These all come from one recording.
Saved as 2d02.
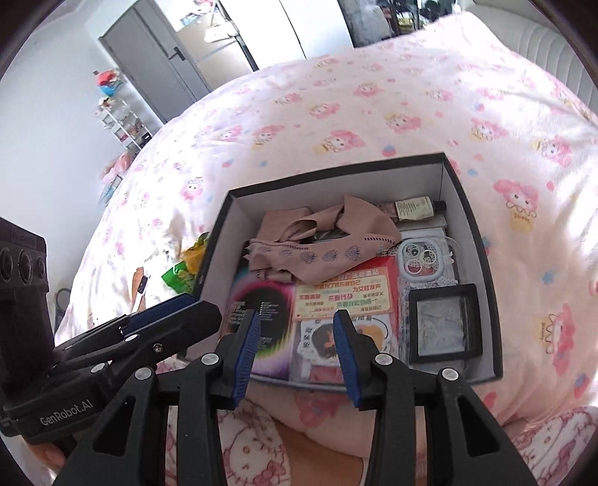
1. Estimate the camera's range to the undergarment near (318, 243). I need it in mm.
279
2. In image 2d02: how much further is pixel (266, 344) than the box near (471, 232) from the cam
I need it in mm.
79
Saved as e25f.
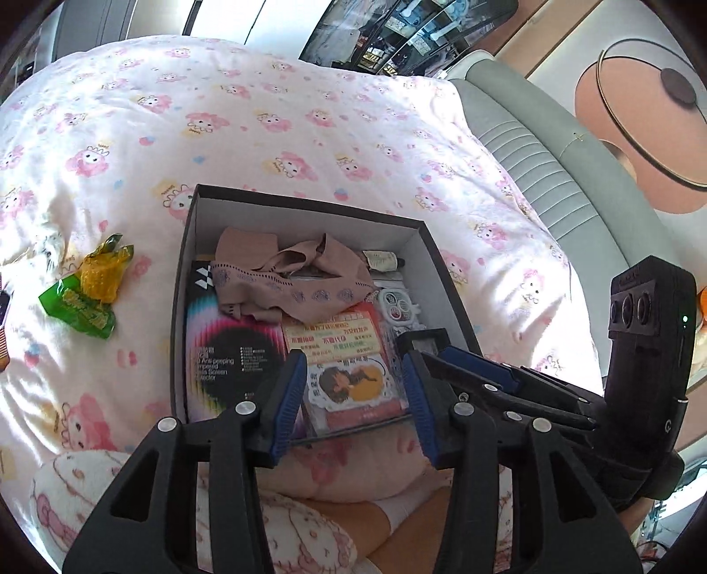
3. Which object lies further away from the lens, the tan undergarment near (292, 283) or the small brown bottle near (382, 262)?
small brown bottle
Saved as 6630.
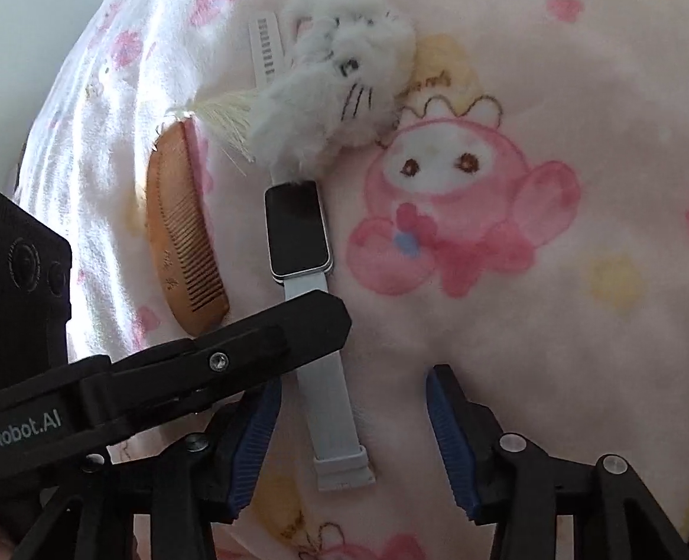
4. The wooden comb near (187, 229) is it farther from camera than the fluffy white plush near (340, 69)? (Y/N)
Y
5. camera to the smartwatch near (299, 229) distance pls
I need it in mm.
138
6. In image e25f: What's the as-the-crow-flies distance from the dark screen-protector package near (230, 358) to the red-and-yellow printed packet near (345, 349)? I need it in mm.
117
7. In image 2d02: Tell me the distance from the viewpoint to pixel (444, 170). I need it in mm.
217
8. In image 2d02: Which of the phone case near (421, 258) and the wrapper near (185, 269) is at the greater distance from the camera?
wrapper
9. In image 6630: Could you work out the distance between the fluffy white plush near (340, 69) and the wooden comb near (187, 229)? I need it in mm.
110
